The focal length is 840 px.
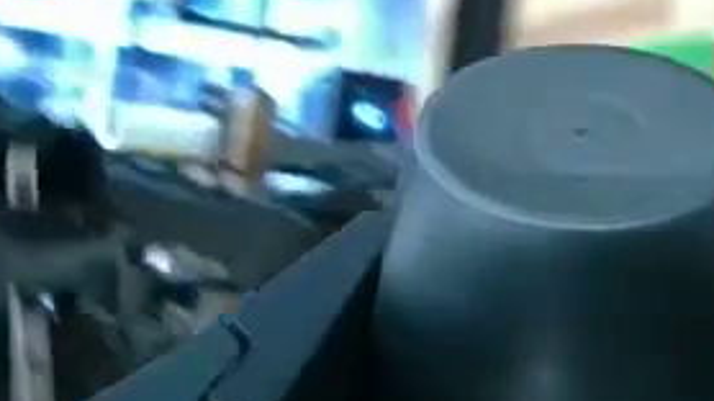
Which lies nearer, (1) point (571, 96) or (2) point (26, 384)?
(1) point (571, 96)

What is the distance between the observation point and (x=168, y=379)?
70mm

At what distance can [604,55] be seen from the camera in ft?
0.295

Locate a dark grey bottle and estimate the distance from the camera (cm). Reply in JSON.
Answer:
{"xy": [568, 286], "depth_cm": 7.3}

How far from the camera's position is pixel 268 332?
0.077 metres

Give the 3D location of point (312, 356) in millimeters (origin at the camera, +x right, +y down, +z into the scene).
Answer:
(-3, 13, 72)

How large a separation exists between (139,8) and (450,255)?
14.821ft

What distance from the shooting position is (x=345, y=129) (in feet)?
8.439

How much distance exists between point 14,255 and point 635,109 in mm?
261

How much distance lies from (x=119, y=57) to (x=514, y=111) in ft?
14.773

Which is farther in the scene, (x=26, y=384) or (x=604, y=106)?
(x=26, y=384)

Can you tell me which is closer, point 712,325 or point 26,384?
point 712,325

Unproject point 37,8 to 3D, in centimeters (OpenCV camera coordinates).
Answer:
(-152.2, -93.8, 428.9)

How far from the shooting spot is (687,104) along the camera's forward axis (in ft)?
0.268

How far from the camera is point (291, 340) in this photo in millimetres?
75

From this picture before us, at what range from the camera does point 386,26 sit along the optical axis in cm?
355.7

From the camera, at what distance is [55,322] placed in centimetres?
30.9
